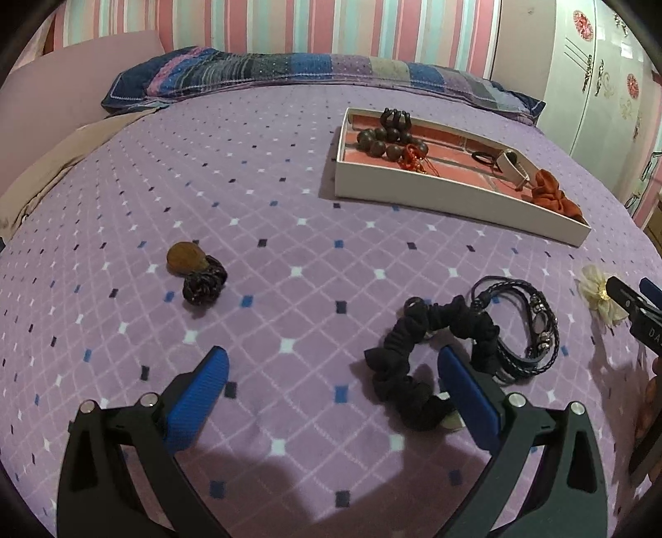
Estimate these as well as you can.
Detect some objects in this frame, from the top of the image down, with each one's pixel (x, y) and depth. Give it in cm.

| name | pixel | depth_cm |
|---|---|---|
| white shallow box | [376, 183] | 20.7 |
| black scrunchie | [200, 288] | 12.1 |
| black braided leather bracelet | [541, 353] | 11.1 |
| black scrunchie | [419, 410] | 9.5 |

